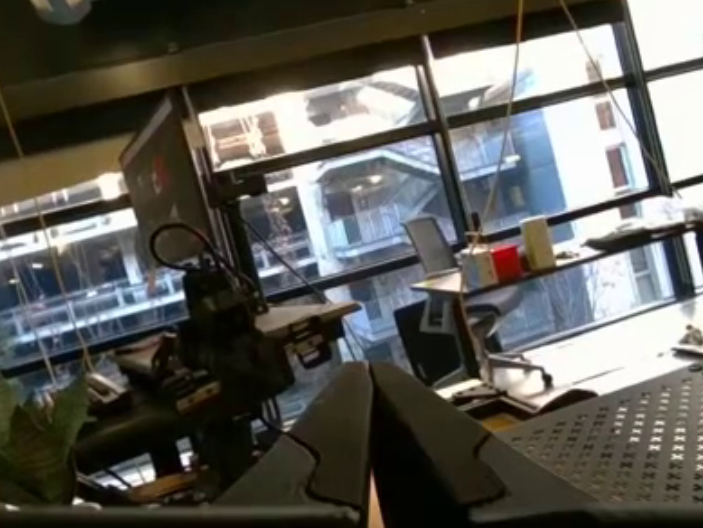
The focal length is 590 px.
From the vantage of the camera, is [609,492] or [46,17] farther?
[46,17]

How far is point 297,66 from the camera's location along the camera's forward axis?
3.596m

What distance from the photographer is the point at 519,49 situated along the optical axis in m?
3.861

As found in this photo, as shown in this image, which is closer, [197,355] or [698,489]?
[698,489]

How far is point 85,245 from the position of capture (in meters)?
3.433

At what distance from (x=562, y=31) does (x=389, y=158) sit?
1.424m

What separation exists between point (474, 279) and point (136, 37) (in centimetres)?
233.7

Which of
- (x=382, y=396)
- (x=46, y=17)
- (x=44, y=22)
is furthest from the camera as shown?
(x=44, y=22)

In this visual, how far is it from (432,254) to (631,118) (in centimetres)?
173.0

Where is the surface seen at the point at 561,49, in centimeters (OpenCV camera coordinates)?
(136.0, -139.5, 392.7)

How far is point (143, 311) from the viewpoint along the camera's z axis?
351.5 cm

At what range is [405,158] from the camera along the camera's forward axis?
3.779 metres

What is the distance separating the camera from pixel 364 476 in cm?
6.4

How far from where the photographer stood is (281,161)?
142.51 inches

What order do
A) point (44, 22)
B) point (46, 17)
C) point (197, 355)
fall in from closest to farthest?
point (197, 355) < point (46, 17) < point (44, 22)

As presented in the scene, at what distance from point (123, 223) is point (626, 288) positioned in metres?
3.294

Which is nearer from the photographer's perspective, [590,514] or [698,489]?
[590,514]

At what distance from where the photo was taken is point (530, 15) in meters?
3.870

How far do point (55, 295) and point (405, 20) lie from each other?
2690 mm

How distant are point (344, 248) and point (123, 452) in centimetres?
278.2

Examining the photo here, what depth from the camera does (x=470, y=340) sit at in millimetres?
2954

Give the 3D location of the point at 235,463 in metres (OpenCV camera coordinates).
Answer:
(-0.149, 0.257, 0.742)

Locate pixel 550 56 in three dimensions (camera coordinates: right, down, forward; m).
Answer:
(1.286, -1.344, 3.913)
